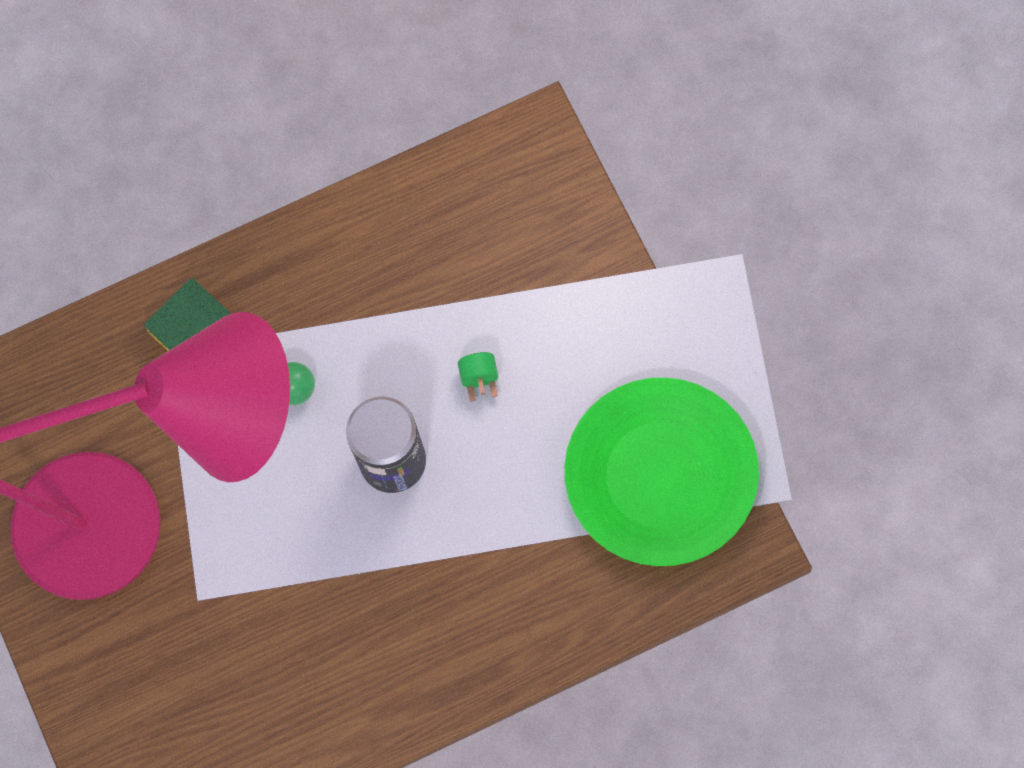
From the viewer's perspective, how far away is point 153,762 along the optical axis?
2.265 meters

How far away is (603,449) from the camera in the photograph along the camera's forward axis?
2321 mm

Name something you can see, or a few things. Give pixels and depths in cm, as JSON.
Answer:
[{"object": "plate", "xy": [661, 471], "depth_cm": 231.6}]

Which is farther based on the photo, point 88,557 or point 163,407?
point 88,557

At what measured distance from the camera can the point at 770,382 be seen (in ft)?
9.806

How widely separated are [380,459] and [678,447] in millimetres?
306

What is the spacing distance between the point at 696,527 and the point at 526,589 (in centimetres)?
17.5

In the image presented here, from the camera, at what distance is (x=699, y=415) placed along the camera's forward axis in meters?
2.322

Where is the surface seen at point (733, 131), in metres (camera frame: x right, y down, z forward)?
(0.288, -0.328, 3.085)

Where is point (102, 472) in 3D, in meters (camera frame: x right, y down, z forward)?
(-0.401, 0.087, 2.329)

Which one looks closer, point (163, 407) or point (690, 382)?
point (163, 407)

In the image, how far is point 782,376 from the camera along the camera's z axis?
9.811 feet

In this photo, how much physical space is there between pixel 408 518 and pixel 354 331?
0.200m

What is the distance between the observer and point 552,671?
2272 mm

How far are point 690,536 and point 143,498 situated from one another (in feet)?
1.751

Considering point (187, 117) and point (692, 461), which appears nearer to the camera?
point (692, 461)

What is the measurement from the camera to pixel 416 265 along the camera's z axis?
2392 millimetres

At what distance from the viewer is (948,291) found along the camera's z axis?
301.1cm
